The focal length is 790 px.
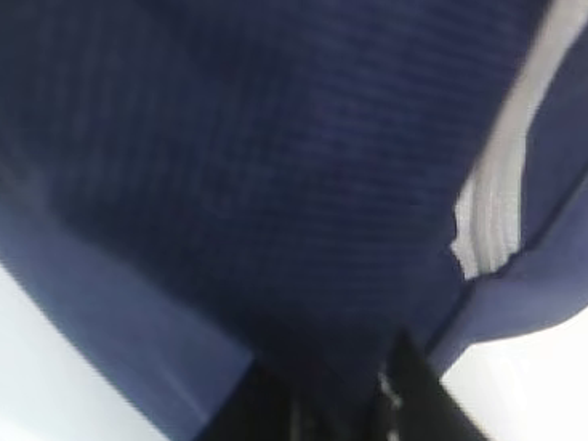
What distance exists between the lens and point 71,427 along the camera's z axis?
34.2cm

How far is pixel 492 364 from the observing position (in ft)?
1.13

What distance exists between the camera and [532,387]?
34.1cm

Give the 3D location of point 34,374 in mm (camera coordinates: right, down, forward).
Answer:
(-109, 64, 346)

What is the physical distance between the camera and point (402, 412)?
0.09 meters

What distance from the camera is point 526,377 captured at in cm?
34.2

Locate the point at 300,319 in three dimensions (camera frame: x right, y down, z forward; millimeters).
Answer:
(1, 14, 112)

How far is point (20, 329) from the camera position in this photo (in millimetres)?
350

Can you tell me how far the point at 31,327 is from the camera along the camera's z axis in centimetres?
35.0

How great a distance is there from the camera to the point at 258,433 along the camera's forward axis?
83 mm

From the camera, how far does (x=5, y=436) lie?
34.1 centimetres
